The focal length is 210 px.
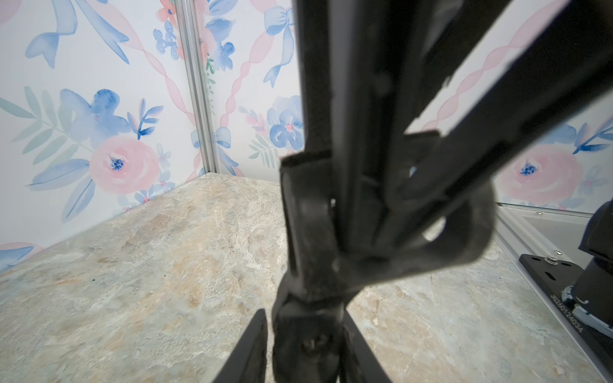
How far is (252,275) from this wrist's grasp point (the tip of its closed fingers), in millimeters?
230

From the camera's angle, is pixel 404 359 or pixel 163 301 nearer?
pixel 404 359

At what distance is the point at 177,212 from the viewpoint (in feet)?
1.493

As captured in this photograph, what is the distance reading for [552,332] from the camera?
0.236 metres

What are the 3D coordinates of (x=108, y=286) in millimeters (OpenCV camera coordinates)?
(-260, 115, 287)

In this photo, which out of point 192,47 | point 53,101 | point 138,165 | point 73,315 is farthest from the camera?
point 192,47

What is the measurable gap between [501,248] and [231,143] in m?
0.675

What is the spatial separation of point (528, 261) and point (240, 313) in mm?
418

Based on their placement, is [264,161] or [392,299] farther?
[264,161]

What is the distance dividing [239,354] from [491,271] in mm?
391

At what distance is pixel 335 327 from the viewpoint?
0.221 feet

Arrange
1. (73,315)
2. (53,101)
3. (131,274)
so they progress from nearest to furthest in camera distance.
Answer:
(73,315), (131,274), (53,101)

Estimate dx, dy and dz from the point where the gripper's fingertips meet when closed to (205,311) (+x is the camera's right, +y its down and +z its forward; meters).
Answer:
(-0.116, 0.080, 0.160)

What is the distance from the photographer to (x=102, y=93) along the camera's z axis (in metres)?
0.423

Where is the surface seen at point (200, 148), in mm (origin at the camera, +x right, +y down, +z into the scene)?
(-321, -136, 675)

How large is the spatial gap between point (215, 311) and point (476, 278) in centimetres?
35.3

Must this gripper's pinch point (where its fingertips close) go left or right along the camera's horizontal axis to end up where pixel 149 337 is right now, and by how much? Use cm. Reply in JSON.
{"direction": "left", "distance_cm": 16.4}

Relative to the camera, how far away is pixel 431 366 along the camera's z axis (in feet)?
0.677

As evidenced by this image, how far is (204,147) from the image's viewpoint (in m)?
0.671

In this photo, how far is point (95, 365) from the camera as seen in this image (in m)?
0.206

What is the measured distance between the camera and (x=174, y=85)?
56.8cm

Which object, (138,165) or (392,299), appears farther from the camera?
(138,165)

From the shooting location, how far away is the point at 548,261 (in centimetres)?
31.7

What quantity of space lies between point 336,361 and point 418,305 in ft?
0.798

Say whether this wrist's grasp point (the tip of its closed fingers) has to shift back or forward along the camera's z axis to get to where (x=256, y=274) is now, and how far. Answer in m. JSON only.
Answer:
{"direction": "forward", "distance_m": 0.211}

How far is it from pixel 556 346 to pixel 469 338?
8.7 centimetres

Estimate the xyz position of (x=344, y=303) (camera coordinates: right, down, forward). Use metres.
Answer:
(0.013, 0.031, 0.066)
